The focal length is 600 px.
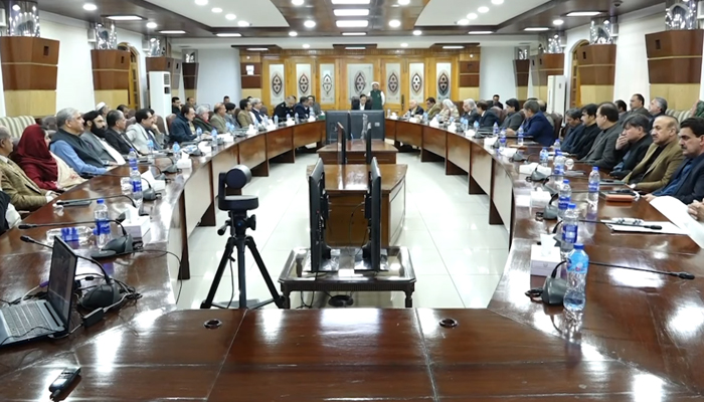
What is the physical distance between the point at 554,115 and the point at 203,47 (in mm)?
11009

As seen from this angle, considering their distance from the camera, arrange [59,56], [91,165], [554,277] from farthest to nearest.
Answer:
1. [59,56]
2. [91,165]
3. [554,277]

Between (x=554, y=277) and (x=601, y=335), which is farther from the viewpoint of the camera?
(x=554, y=277)

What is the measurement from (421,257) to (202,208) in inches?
76.9

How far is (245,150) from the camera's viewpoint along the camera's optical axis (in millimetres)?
7484

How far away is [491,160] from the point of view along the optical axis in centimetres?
571

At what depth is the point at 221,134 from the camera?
25.9 ft

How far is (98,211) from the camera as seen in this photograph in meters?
2.81

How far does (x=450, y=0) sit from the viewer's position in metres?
9.22

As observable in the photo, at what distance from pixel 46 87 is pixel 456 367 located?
27.5ft

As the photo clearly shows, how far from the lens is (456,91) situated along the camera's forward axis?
16891 mm

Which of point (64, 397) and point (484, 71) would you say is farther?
point (484, 71)

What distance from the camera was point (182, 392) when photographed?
1.38 meters

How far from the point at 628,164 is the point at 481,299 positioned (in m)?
2.13

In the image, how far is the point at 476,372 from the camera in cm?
146

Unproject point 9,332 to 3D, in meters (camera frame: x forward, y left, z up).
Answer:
(1.68, 0.96, -0.37)

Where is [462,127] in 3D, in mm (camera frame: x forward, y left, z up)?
(8477, -1562, 1048)

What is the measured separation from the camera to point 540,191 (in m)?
3.55

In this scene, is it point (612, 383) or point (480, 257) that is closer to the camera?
point (612, 383)

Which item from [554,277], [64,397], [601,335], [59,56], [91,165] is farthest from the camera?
[59,56]

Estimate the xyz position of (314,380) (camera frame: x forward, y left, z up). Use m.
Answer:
(1.43, 0.09, -0.43)

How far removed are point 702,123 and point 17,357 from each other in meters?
3.62

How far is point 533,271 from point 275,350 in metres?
1.06
